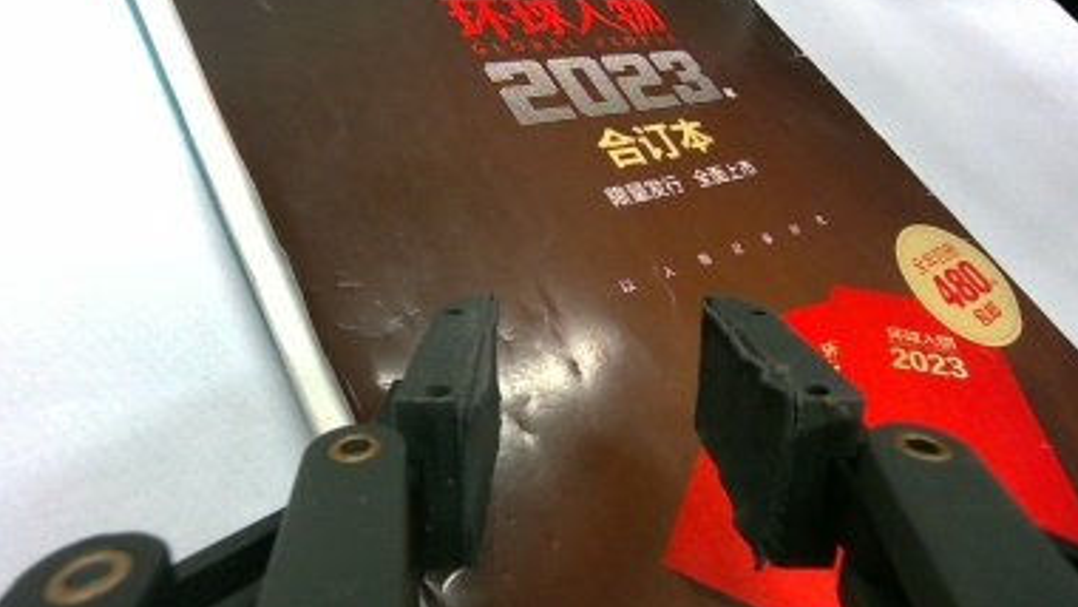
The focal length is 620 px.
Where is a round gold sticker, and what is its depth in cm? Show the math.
Pixel: (954, 276)
Edge pixels: (904, 230), (1012, 338)
Size in pixels = sqrt((1012 - 904)^2 + (338 - 230)^2) = 153 px
Physical size: about 4.3 cm
Distance from the camera = focal length * physical size / size in pixels = 620 * 4.3 / 153 = 17.4 cm
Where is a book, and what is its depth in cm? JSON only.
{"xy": [548, 134], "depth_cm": 15.9}
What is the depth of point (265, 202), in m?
0.12
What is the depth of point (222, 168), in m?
0.12
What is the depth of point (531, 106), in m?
0.16
